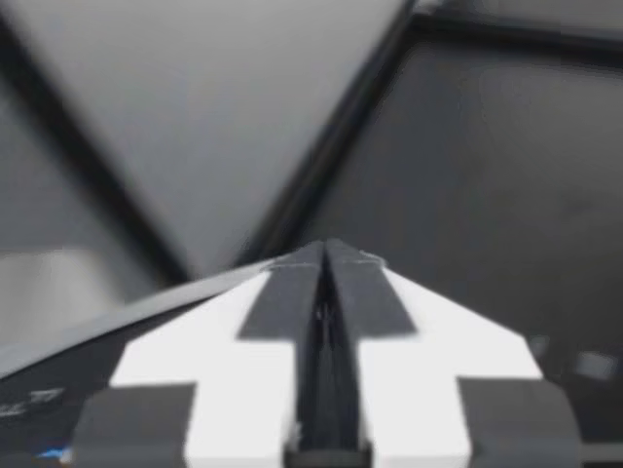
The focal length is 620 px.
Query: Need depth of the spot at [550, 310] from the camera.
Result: 47.7 centimeters
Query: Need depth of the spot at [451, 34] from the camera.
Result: 63.2 centimeters
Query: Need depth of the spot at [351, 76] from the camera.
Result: 63.2 centimeters
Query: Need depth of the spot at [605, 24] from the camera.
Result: 58.9 centimeters
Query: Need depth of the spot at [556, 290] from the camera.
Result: 48.5 centimeters
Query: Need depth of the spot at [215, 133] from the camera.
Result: 48.5 centimeters
